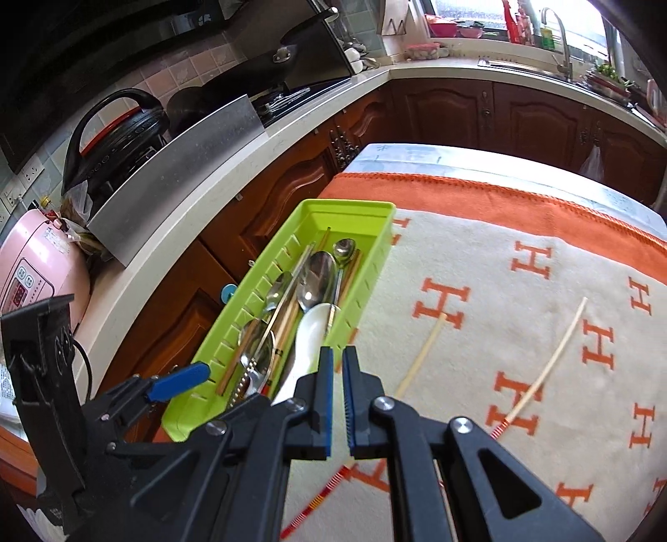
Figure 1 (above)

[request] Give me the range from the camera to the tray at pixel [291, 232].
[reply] 11.4 inches
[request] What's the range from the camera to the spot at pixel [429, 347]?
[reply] 7.8 inches
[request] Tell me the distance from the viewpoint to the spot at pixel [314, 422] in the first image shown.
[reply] 3.0 inches
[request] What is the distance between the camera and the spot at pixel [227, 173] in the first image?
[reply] 12.7 inches
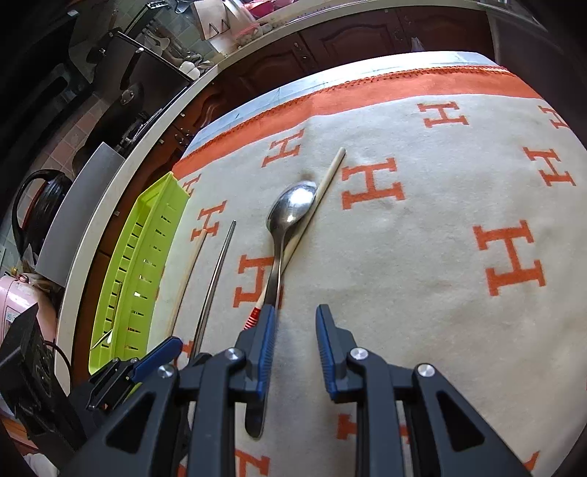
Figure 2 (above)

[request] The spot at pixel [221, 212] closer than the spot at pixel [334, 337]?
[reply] nope
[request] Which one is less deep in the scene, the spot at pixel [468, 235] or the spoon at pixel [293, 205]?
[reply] the spot at pixel [468, 235]
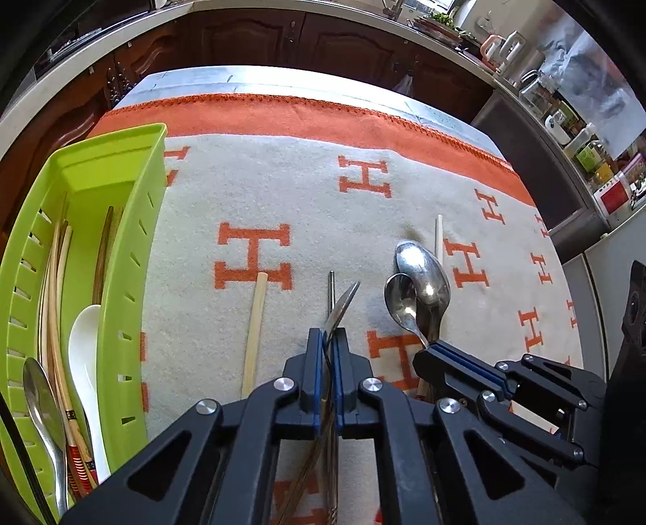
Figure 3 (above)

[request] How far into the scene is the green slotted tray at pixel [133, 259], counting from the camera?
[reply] 4.1 inches
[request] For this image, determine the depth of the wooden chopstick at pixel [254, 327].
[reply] 5.0 inches
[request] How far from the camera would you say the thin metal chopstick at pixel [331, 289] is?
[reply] 5.8 inches
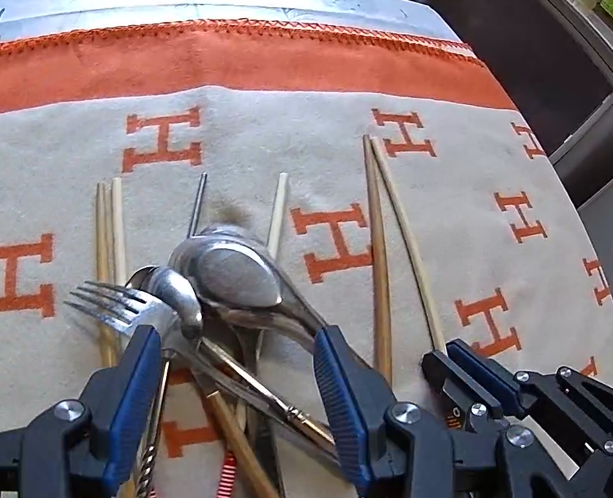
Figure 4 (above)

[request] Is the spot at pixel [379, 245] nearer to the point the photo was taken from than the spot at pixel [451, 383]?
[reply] nope
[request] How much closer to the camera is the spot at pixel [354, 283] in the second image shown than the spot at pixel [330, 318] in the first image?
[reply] 3.6 inches
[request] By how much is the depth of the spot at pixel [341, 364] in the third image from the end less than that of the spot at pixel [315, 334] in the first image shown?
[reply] 5.7 inches
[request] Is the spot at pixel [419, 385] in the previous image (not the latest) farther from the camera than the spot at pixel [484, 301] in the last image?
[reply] nope
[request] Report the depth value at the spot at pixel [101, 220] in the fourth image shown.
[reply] 7.1 inches
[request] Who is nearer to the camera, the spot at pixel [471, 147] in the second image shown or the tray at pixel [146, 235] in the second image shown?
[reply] the spot at pixel [471, 147] in the second image shown
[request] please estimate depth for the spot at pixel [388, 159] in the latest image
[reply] 10.4 inches
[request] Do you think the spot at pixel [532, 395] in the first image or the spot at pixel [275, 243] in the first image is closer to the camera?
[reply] the spot at pixel [532, 395] in the first image
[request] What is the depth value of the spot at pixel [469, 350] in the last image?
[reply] 7.7 inches
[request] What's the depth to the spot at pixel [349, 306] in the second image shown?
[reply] 4.9 inches
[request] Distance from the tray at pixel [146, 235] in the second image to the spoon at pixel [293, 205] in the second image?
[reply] 7.3 inches
